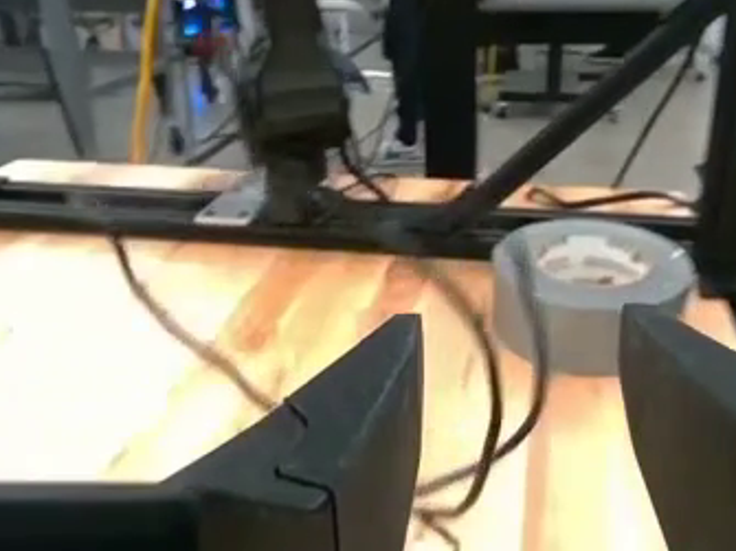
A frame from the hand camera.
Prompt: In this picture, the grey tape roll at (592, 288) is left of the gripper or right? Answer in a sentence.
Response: From the hand's current position, the grey tape roll at (592, 288) is to the right.

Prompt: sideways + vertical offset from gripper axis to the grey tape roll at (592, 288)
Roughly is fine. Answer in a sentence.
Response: To center the grey tape roll at (592, 288) on the tool axis, the gripper moves 78 mm to the right and 141 mm down.

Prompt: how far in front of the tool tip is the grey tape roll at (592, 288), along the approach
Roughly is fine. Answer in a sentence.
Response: Along the gripper's pointing direction, the grey tape roll at (592, 288) lies ahead of the fingertips by 322 mm.

